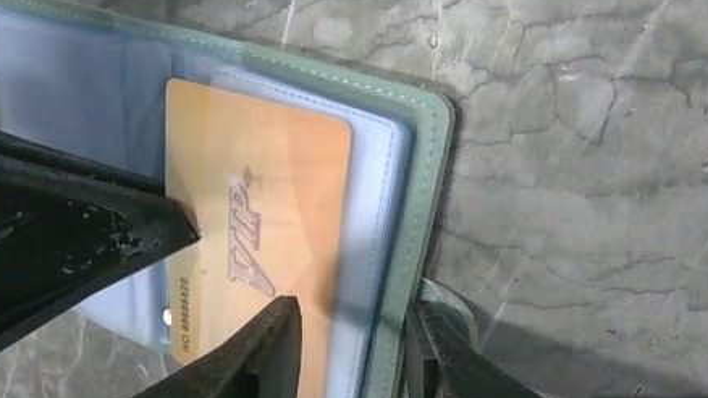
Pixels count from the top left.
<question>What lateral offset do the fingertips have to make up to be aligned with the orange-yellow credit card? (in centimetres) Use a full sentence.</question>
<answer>Relative to the jaws, the side-to-side position of the orange-yellow credit card is 2.7 centimetres left.</answer>
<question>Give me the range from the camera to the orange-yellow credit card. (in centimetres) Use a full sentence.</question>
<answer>Seen from the camera, the orange-yellow credit card lies at a depth of 15.5 centimetres.</answer>
